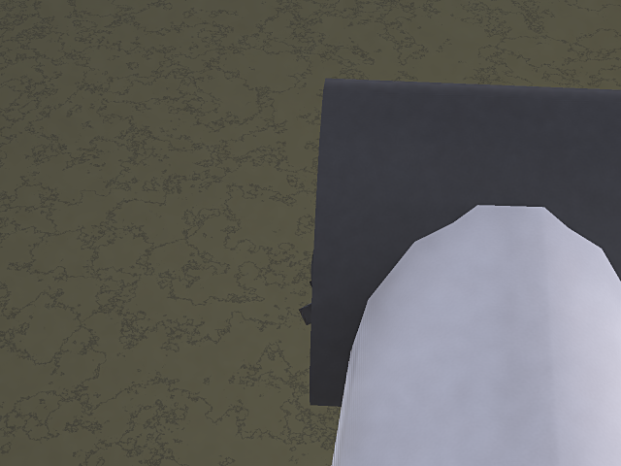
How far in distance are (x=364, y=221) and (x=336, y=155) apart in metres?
0.022

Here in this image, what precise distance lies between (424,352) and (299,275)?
1564 mm

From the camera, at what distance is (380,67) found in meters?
2.287

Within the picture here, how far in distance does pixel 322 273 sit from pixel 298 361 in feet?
4.567

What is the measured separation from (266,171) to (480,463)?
1.813 m

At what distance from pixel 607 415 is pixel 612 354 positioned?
23mm

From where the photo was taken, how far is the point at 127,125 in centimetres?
212.8

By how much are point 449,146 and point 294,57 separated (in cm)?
202.8

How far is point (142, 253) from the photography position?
6.104 ft

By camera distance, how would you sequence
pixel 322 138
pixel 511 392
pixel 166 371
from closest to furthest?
pixel 511 392 → pixel 322 138 → pixel 166 371

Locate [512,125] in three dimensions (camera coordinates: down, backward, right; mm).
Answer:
(-32, -321, 60)

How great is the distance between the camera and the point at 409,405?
0.821 feet

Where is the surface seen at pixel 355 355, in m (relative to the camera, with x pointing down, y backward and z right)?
(0.034, -0.298, 0.012)

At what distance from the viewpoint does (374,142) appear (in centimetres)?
31.4

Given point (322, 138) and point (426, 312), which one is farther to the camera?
point (322, 138)

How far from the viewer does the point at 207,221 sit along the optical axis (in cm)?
192.3

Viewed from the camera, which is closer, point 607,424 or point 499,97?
point 607,424

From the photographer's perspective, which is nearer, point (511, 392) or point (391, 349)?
point (511, 392)

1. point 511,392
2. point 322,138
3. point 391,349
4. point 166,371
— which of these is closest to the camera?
point 511,392

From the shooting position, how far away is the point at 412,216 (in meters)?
0.306

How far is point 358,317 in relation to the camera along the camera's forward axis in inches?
12.21

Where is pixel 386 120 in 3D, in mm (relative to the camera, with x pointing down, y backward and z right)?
(-33, -322, 23)

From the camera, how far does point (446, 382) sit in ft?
0.825
